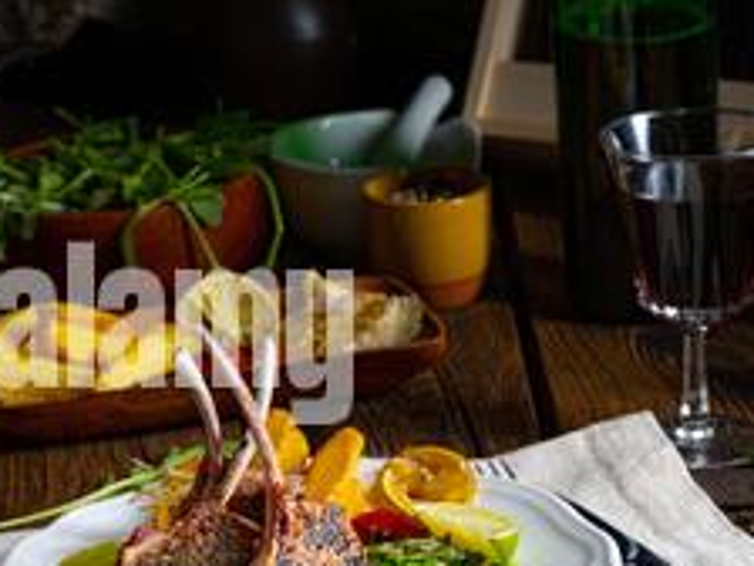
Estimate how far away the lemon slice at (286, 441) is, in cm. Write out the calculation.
Endpoints: (279, 407), (300, 474)
Physical size ≈ 3.0 cm
Size in pixels = √((300 - 279)² + (474 - 407)²) = 70 px
Focal length ≈ 3350 px
Depth = focal length · physical size / size in pixels = 3350 · 3.0 / 70 = 143.6 cm
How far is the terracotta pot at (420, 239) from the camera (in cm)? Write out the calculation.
Endpoints: (439, 170), (440, 309)
Physical size ≈ 7.1 cm
Size in pixels = √((440 - 439)² + (309 - 170)²) = 139 px
Depth = focal length · physical size / size in pixels = 3350 · 7.1 / 139 = 171.1 cm
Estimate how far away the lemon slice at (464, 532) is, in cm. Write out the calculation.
Endpoints: (412, 505), (517, 548)
Physical size ≈ 4.6 cm
Size in pixels = √((517 - 412)² + (548 - 505)²) = 113 px
Depth = focal length · physical size / size in pixels = 3350 · 4.6 / 113 = 136.4 cm
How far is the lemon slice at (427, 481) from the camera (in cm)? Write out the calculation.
Endpoints: (375, 481), (477, 471)
Physical size ≈ 4.2 cm
Size in pixels = √((477 - 375)² + (481 - 471)²) = 102 px
Depth = focal length · physical size / size in pixels = 3350 · 4.2 / 102 = 137.9 cm
